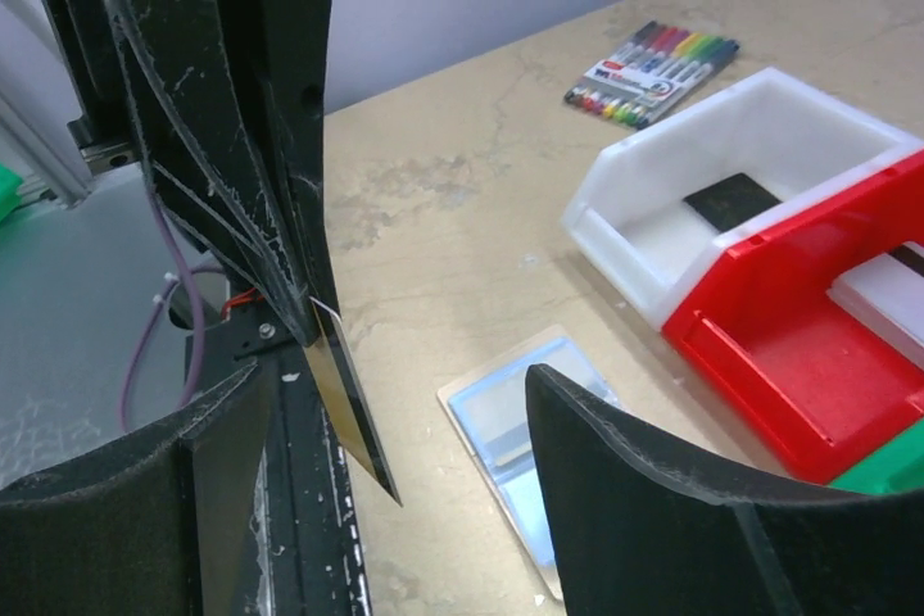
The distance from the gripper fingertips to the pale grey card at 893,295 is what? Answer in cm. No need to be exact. about 35 cm
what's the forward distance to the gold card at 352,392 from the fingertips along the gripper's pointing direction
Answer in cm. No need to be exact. about 2 cm
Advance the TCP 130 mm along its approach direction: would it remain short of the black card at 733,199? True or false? true
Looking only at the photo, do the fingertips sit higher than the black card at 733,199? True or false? false
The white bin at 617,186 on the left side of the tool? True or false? false
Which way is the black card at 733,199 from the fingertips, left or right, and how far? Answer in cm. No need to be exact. right 26 cm
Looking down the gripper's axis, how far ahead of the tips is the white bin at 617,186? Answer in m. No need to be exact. about 0.25 m
